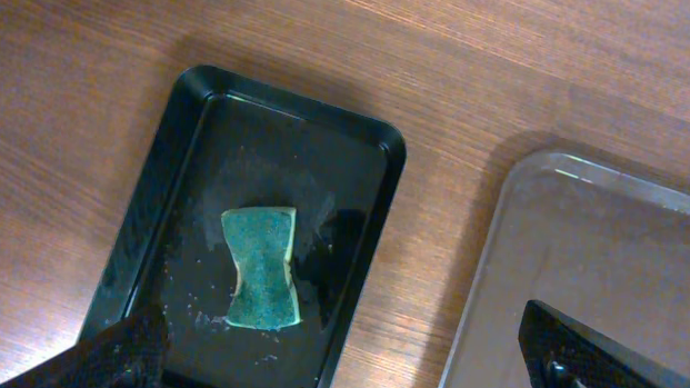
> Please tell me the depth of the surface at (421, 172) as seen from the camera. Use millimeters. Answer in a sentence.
The surface at (421, 172) has a depth from the camera of 316 millimeters.
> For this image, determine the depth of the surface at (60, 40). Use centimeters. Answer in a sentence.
In camera coordinates, the surface at (60, 40) has a depth of 32.7 centimeters.
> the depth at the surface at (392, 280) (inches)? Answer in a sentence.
The surface at (392, 280) is at a depth of 12.1 inches.
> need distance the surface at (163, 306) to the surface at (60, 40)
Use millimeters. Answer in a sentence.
The surface at (60, 40) lies at a distance from the surface at (163, 306) of about 259 millimeters.
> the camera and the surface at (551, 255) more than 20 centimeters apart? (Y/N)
Y
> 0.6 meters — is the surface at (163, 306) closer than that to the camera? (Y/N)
Y
